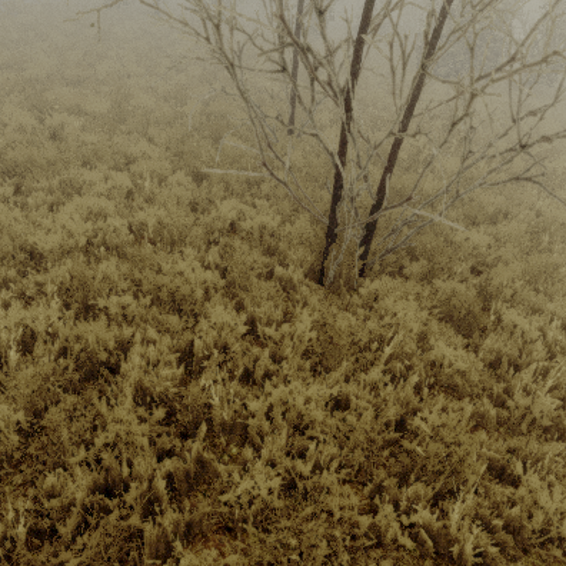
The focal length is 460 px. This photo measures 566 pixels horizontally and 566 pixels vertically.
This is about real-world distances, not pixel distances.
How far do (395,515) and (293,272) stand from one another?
321 centimetres

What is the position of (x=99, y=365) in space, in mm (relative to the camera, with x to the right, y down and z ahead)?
(-1693, 749, 4271)

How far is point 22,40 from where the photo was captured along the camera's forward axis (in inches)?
650

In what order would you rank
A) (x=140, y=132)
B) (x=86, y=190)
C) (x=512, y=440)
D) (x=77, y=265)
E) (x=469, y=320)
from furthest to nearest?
(x=140, y=132)
(x=86, y=190)
(x=469, y=320)
(x=77, y=265)
(x=512, y=440)

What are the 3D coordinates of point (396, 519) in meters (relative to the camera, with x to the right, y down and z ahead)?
(0.77, 1.59, 3.14)

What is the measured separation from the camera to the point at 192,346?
4766mm

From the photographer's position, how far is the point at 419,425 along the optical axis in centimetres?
392

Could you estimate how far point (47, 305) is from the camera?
4.72 meters

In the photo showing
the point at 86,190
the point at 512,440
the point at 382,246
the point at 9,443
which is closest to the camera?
the point at 9,443

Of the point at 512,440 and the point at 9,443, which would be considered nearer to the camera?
the point at 9,443

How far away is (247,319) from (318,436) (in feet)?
5.39

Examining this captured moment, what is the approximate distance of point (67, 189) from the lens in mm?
7112

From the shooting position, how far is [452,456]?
3.42 m

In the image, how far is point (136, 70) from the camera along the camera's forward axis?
13800 millimetres

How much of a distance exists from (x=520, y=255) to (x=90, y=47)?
53.7ft

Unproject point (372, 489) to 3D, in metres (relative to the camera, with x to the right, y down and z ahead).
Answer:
(0.68, 1.56, 3.53)

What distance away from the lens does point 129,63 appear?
13602mm

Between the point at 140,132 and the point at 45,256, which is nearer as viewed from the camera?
the point at 45,256

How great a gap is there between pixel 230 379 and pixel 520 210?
6303 mm

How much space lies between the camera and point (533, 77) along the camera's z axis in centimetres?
1909

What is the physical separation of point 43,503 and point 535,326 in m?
4.89

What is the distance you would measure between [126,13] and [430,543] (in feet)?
110

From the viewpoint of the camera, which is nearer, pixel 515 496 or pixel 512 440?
pixel 515 496
